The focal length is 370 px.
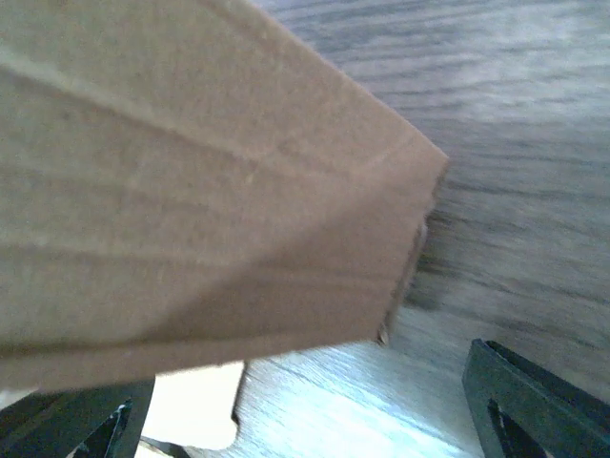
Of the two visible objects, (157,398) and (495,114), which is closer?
(495,114)

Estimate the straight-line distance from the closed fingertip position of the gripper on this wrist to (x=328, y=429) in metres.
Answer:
0.042

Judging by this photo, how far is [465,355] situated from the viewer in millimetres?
100

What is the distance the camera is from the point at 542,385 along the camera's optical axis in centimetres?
6.8

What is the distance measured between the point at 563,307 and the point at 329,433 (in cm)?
8.0

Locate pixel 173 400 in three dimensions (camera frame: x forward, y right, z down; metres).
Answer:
(0.161, -0.056, 0.075)

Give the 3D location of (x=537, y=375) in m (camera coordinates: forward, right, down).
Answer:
(0.072, 0.046, 0.029)

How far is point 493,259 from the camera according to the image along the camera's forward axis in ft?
0.321

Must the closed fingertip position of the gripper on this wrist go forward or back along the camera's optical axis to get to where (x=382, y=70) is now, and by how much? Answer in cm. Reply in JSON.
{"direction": "forward", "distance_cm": 2.2}

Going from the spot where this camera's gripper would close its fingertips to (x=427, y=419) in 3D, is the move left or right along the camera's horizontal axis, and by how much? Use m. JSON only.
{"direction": "right", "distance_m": 0.034}

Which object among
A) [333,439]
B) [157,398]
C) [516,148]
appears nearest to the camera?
[516,148]

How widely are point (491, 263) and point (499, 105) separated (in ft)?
0.139

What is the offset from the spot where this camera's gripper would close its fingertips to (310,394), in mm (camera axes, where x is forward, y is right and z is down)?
(31, 1, 22)

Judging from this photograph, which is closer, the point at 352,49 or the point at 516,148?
the point at 516,148

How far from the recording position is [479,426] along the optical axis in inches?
3.49

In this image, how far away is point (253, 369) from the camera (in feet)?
0.459

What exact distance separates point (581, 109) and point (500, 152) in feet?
0.064

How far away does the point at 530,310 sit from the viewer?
0.304ft

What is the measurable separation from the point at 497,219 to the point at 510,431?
50mm

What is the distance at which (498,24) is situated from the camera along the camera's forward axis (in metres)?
0.100

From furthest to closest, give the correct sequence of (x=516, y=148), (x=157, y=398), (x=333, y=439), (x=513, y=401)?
1. (x=157, y=398)
2. (x=333, y=439)
3. (x=516, y=148)
4. (x=513, y=401)

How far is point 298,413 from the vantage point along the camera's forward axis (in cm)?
12.8

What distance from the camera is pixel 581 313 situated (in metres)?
0.087

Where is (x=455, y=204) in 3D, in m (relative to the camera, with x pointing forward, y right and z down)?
(0.104, 0.043, -0.007)

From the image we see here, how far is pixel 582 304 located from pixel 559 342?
0.010m

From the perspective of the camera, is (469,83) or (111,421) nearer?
(111,421)
